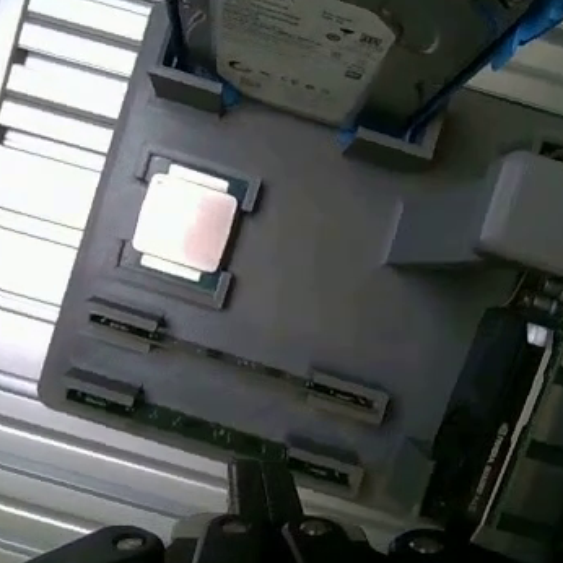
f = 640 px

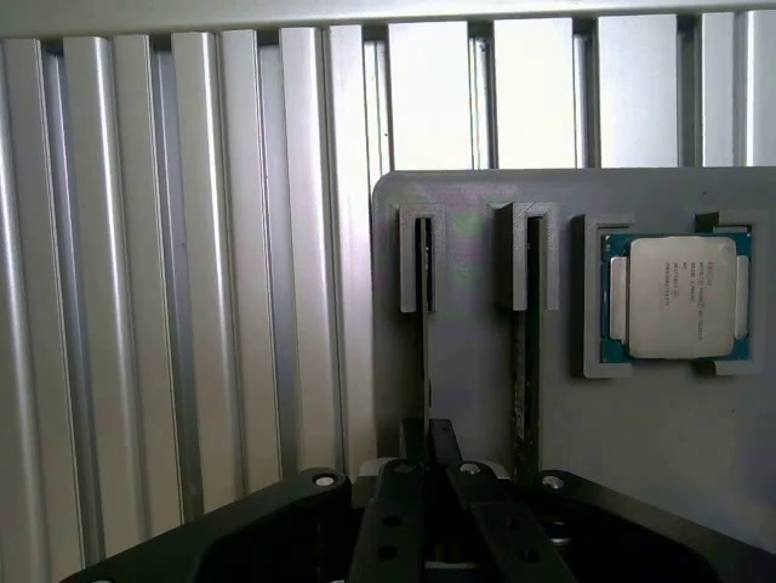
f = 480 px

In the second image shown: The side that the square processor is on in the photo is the right.
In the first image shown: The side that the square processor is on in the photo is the left.
